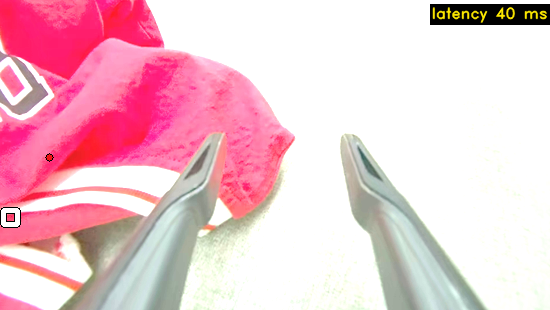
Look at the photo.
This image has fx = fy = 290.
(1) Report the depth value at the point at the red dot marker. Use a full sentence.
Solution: From where the picture was taken, the point at the red dot marker is about 3.9 in away.
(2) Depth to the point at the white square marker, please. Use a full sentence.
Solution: In this image, the depth of the point at the white square marker is roughly 3.8 in.
